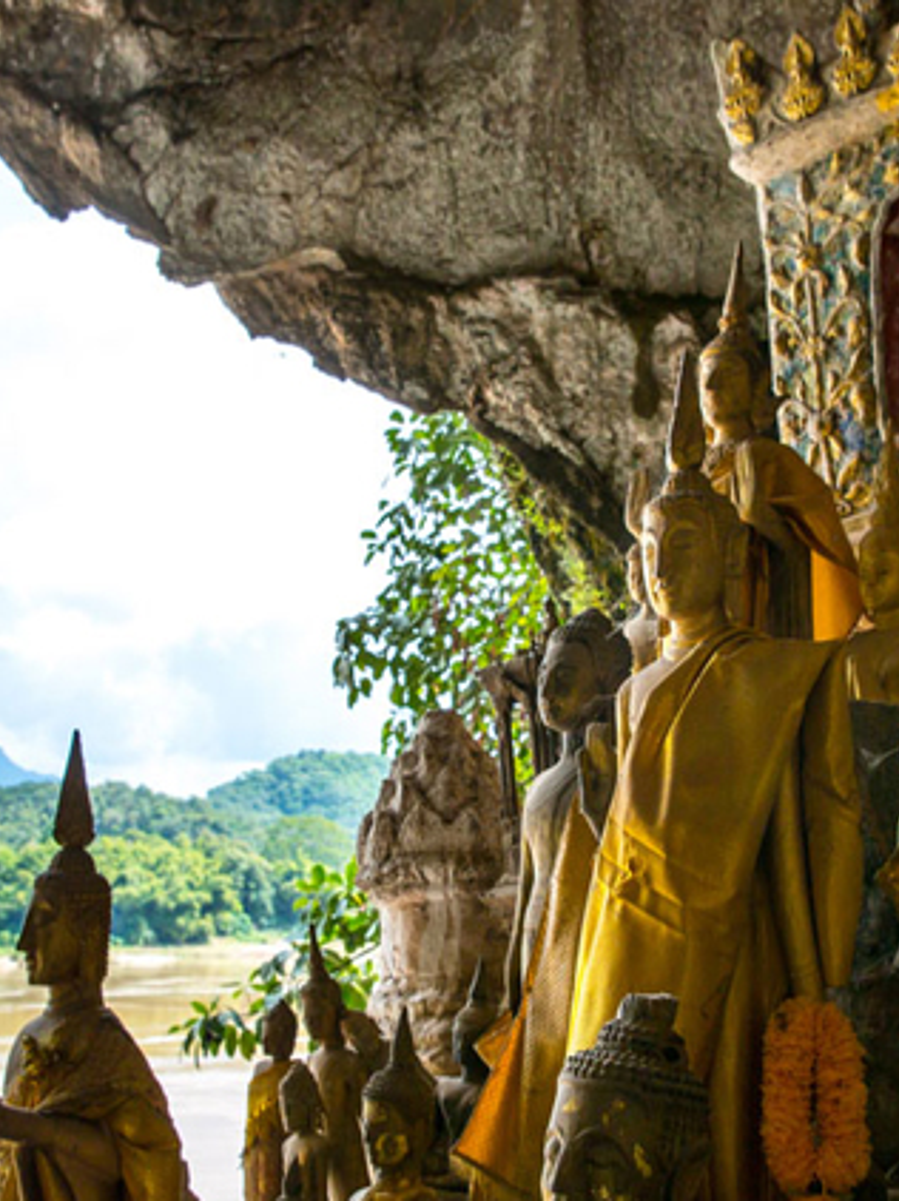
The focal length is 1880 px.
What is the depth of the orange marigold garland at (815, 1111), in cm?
330.3
